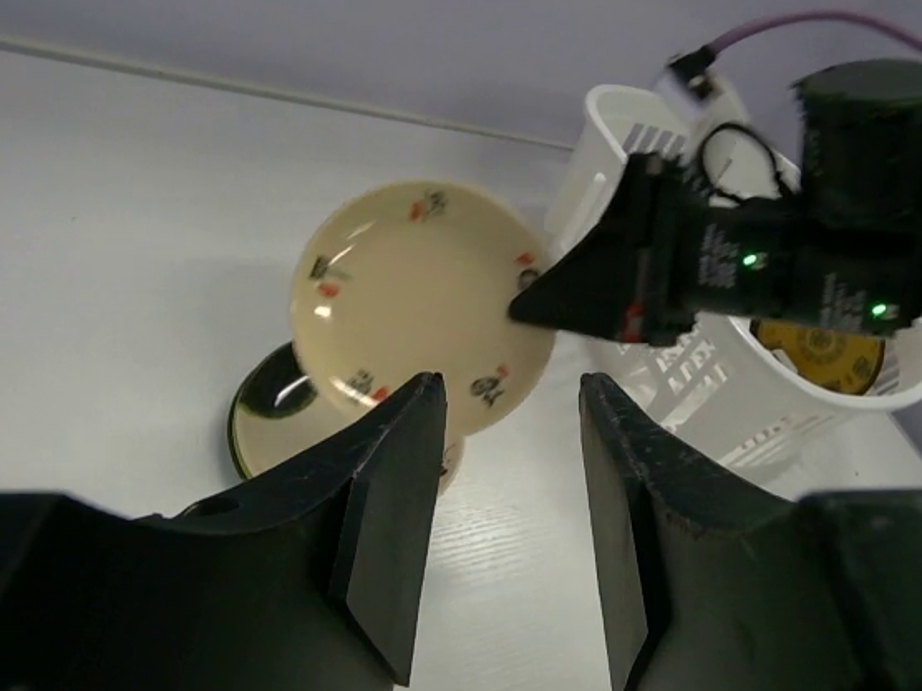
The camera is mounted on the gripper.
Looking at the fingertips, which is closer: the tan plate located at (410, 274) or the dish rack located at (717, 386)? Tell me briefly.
The tan plate sits closer.
